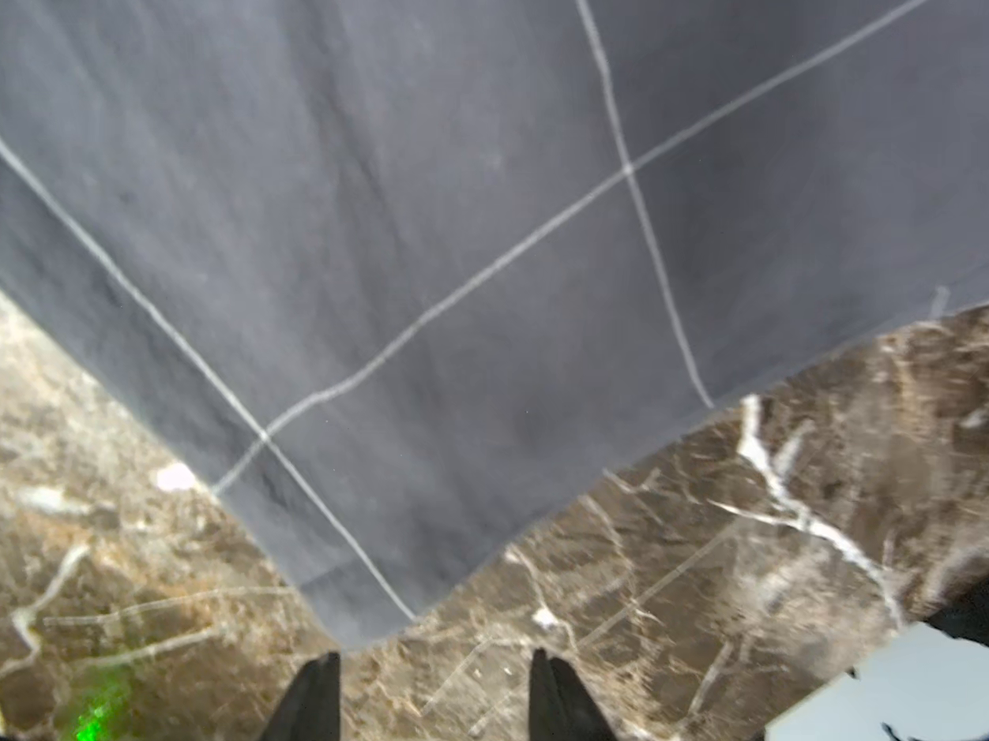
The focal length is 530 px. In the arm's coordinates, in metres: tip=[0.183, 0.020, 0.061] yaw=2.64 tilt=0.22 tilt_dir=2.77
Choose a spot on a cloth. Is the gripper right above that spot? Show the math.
Cloth: at (433, 183)
Going straight down, the gripper lands at: (389, 486)
Offset right in the image: about 0.009 m
Offset up in the image: about 0.072 m
Image right, in the arm's axes = (cos(yaw), sin(yaw)) = (cos(2.64), sin(2.64)) = (-0.877, 0.481)
Image up, in the arm's axes = (-sin(yaw), cos(yaw)) = (-0.481, -0.877)
Move = offset right * image right + offset up * image up = 0.009 * (-0.877, 0.481) + 0.072 * (-0.481, -0.877) = (-0.043, -0.059) m
Goal = tip + move = (0.183, 0.020) + (-0.043, -0.059) = (0.140, -0.039) m
Distance to move = sqrt((-0.043)^2 + (-0.059)^2) = 0.073 m
Lined up (within 0.02 m)? 0.073 >= 0.02, so no
